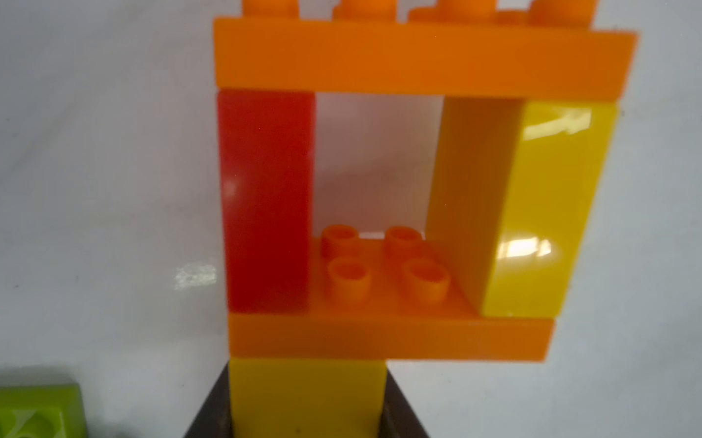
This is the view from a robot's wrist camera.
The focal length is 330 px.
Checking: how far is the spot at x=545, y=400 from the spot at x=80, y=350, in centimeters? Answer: About 15.9 cm.
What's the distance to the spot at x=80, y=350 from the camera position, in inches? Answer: About 4.0 in.
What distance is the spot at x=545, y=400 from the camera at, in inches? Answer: About 5.2 in.
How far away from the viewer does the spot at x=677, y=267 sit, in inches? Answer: About 4.9 in.
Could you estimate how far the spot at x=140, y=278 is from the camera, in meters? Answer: About 0.098 m.
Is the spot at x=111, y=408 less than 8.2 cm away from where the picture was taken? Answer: No.
